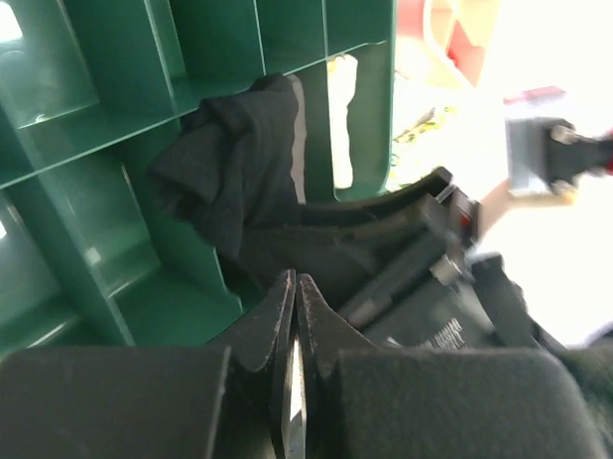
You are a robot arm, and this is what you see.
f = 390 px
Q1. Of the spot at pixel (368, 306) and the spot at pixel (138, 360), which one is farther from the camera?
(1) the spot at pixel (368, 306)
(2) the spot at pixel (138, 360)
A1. (1) the spot at pixel (368, 306)

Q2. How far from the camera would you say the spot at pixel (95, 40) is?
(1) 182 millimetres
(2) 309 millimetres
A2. (1) 182 millimetres

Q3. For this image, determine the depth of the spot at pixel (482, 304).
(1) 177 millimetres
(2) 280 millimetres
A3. (1) 177 millimetres

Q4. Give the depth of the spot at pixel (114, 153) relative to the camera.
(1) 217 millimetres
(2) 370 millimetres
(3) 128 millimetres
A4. (1) 217 millimetres

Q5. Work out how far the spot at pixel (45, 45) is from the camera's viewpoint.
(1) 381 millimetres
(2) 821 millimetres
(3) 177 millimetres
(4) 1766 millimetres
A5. (3) 177 millimetres

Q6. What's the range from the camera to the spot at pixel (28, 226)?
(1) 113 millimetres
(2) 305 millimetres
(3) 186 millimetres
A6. (3) 186 millimetres

